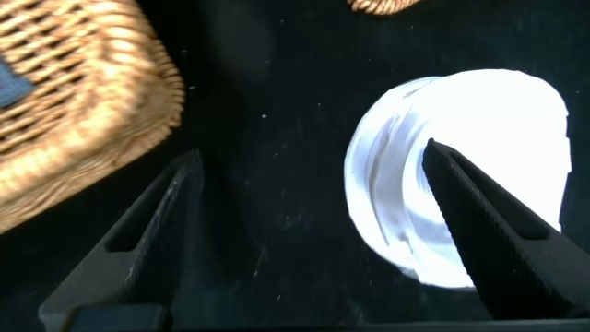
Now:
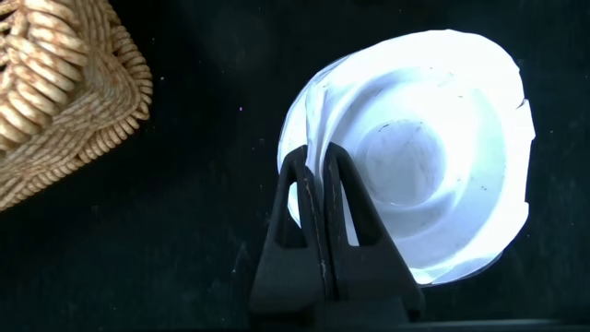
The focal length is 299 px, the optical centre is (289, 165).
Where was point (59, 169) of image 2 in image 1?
[97, 173]
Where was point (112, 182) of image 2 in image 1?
[143, 185]
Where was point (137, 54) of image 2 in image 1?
[172, 67]
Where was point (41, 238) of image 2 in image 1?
[74, 237]
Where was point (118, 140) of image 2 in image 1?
[151, 146]
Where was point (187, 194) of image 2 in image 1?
[213, 198]
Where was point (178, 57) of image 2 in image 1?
[209, 70]
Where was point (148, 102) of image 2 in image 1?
[180, 110]
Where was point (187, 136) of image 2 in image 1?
[215, 143]
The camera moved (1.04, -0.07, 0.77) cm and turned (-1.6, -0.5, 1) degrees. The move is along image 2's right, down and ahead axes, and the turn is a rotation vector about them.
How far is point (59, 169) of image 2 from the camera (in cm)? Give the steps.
In image 1: (97, 173)
Lens distortion: small
Without the rotation = (97, 173) rotated by (1.6, 0.5, -1) degrees = (101, 168)
Disparity in x = 101 - 59 = 42 px
Pixels from centre = 101 - 289 = -188 px
Depth = (focal length · move right - pixels from centre · move ahead) / disparity = (299 · 1.04 - (-188) · 0.77) / 42 = (310.96 - (-144.76)) / 42 = 455.72 / 42 = 10.9 cm
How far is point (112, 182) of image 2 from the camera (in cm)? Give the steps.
In image 1: (143, 185)
Lens distortion: small
Without the rotation = (143, 185) rotated by (1.6, 0.5, -1) degrees = (147, 179)
Disparity in x = 147 - 112 = 35 px
Pixels from centre = 147 - 289 = -142 px
Depth = (focal length · move right - pixels from centre · move ahead) / disparity = (299 · 1.04 - (-142) · 0.77) / 35 = (310.96 - (-109.34)) / 35 = 420.3 / 35 = 12.0 cm
